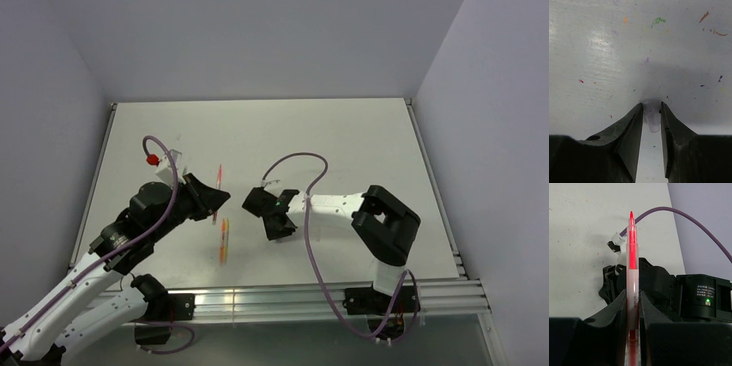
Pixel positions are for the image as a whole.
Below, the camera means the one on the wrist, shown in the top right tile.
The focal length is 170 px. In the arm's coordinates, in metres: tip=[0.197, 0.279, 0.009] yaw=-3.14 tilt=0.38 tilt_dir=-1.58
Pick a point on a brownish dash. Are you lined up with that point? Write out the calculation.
Brownish dash: pixel (704, 16)
Spot straight below the gripper: (651, 106)
Error right in the picture ≈ 0.039 m
Error up in the picture ≈ 0.075 m
Picture right, in the arm's axes = (cos(yaw), sin(yaw)) = (cos(-3.14), sin(-3.14)) = (-1.000, -0.002)
Picture up, in the arm's axes = (-sin(yaw), cos(yaw)) = (0.002, -1.000)
Move = error right * picture right + error up * picture up = 0.039 * (-1.000, -0.002) + 0.075 * (0.002, -1.000) = (-0.039, -0.075) m
New position = tip + move = (0.197, 0.279) + (-0.039, -0.075) = (0.158, 0.204) m
Length of the move = sqrt((-0.039)^2 + (-0.075)^2) = 0.085 m
Lined up (within 0.02 m)? 0.085 >= 0.02, so no
